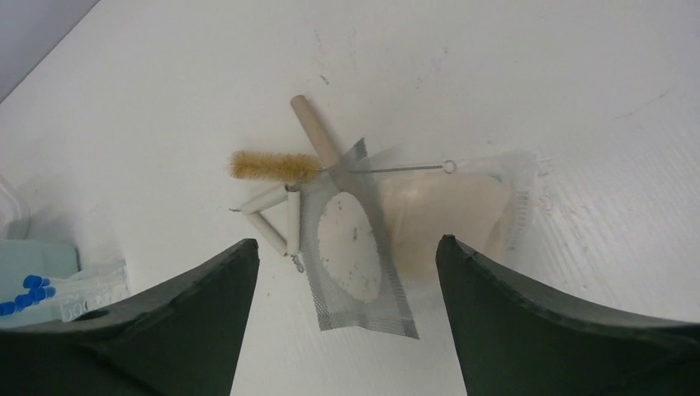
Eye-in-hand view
Estimate how far from the lens the spot at pixel x=373, y=53 is. (in millimeters) Answer in a sentence. Along the camera's viewing axis, the spot at pixel x=373, y=53 is 297 mm out.
Estimate how far from the lens the spot at pixel x=111, y=120 is. (in millimeters) Answer in a sentence. Along the camera's viewing axis, the spot at pixel x=111, y=120 is 437 mm out.
Estimate how far from the lens the spot at pixel x=151, y=64 is. (in millimeters) Answer in a sentence. Along the camera's viewing axis, the spot at pixel x=151, y=64 is 413 mm out.
Estimate how far from the lens the spot at pixel x=96, y=44 is. (in millimeters) Answer in a sentence. Along the camera's viewing axis, the spot at pixel x=96, y=44 is 460 mm out.
